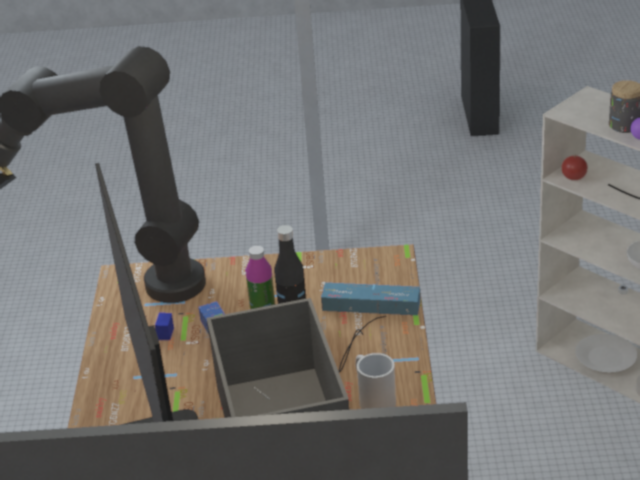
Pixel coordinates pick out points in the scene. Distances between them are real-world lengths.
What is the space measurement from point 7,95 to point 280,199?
6.648ft

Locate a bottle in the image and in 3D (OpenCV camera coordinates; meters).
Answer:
(288,269), at (-0.062, 0.058, 2.546)

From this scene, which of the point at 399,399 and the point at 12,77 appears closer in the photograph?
the point at 399,399

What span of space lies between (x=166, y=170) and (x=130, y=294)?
0.588 metres

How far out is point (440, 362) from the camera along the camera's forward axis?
12.442ft

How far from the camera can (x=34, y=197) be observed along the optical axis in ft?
15.500

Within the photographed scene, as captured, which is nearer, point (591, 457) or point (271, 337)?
point (271, 337)

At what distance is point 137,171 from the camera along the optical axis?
2.599 metres

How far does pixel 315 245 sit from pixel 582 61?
1.764m

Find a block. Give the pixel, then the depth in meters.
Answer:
(164, 326), 2.612 meters

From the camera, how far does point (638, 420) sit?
3.531m

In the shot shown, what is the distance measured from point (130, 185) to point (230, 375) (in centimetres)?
237.0

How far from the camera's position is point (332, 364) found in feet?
7.440

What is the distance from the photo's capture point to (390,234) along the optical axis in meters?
4.365

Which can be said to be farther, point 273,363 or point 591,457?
point 591,457

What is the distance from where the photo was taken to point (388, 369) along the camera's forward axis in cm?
241.0

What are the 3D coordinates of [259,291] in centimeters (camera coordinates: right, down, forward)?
(-12.3, 10.5, 263.0)

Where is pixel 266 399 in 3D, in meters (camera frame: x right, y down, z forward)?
(-0.102, 0.304, 2.456)

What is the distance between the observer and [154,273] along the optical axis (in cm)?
277.1
